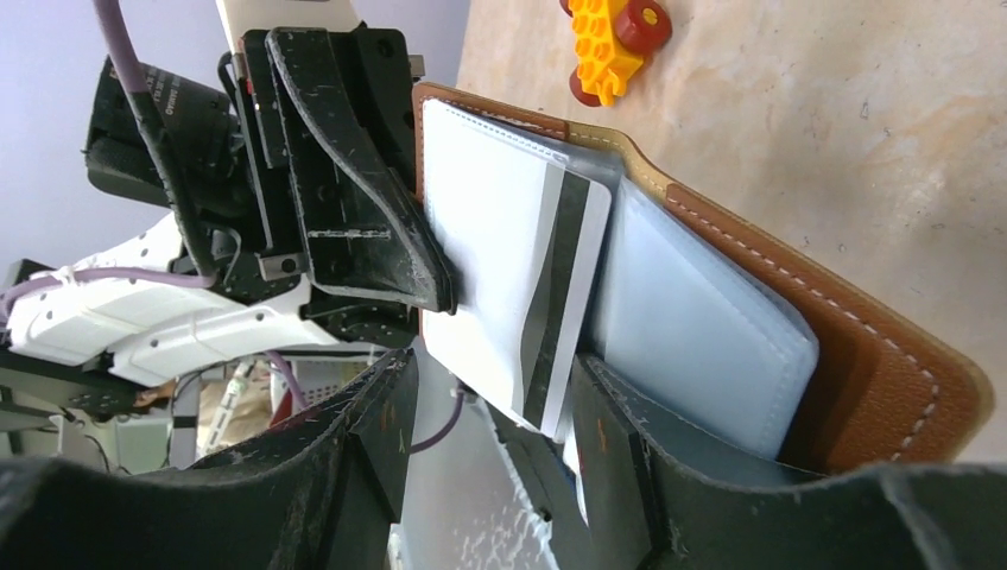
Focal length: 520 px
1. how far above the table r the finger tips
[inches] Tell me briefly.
The drop is 4.7 in.
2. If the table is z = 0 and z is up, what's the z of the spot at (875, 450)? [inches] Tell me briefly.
Its height is 3.5 in.
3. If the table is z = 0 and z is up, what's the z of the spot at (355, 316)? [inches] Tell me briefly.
It's 4.8 in up.
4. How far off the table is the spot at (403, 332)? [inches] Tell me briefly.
It's 3.3 in up.
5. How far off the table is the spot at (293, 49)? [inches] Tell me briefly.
It's 7.1 in up.
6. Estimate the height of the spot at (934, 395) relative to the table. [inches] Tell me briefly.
Its height is 3.5 in.
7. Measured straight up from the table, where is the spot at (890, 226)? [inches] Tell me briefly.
Its height is 0.0 in.
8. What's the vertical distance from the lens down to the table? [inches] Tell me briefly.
The camera is at 6.9 in.
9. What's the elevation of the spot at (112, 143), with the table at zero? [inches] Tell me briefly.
It's 10.0 in up.
